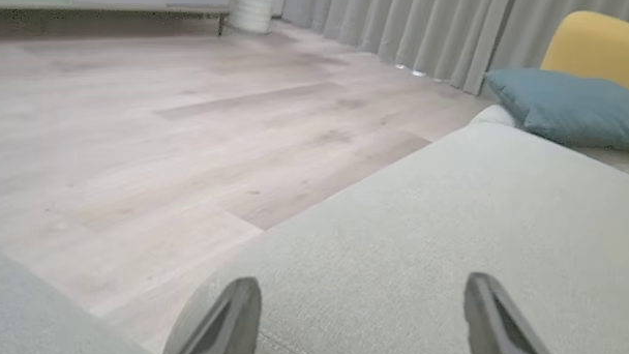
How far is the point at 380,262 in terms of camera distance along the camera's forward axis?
1.896 feet

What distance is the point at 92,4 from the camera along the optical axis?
7.802ft

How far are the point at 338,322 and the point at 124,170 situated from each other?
1.087 m

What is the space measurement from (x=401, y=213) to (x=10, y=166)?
1061 millimetres

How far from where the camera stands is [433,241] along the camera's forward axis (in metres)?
0.643

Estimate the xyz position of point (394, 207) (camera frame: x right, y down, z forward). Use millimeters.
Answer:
(114, 44, 723)

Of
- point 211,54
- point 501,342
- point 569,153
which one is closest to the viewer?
point 501,342

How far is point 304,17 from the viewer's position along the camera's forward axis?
13.431 ft

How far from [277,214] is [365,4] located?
110.47 inches

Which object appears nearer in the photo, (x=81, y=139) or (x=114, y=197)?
(x=114, y=197)

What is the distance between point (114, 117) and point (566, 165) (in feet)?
4.475

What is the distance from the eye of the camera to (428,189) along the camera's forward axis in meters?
0.807

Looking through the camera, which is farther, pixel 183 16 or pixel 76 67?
pixel 183 16

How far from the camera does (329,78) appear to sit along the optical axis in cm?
292.3

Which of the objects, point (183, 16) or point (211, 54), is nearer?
point (211, 54)

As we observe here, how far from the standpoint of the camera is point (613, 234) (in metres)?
0.819

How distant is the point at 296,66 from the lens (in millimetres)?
2963

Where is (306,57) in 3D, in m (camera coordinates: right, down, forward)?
(-0.042, -0.708, 3.217)

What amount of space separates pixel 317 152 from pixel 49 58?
1.133 m

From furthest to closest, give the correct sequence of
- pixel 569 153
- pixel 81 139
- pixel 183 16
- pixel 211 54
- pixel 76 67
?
1. pixel 183 16
2. pixel 211 54
3. pixel 76 67
4. pixel 81 139
5. pixel 569 153

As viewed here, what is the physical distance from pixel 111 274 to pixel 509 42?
3064 millimetres

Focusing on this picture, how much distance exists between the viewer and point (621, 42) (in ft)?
7.391

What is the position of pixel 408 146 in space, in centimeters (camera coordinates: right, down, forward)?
(39.3, -12.6, 216.0)
